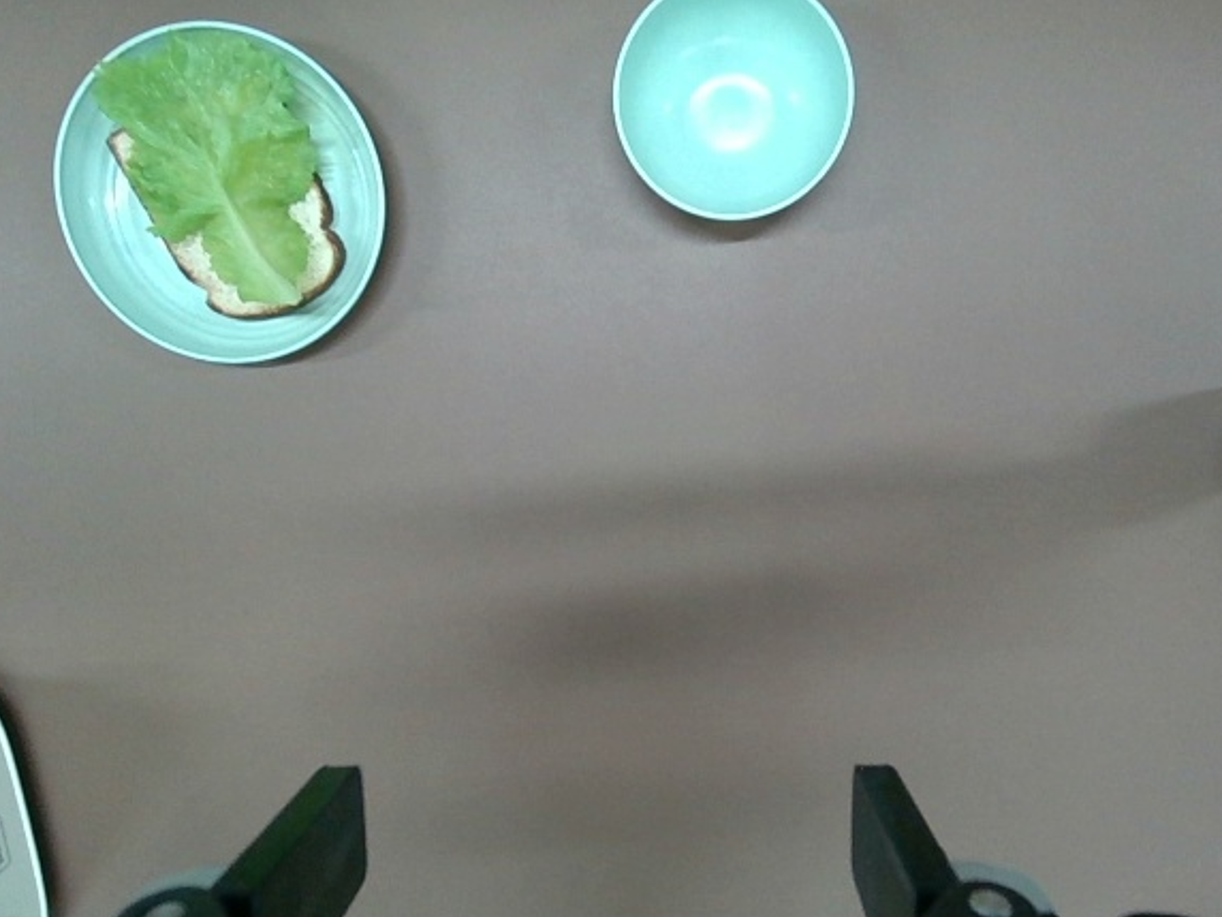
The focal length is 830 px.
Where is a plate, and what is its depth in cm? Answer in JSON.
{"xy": [131, 270], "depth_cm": 51.7}
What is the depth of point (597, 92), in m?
0.51
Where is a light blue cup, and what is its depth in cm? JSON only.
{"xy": [733, 82], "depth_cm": 49.9}
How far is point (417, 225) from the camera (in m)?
0.52
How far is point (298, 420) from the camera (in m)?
0.55
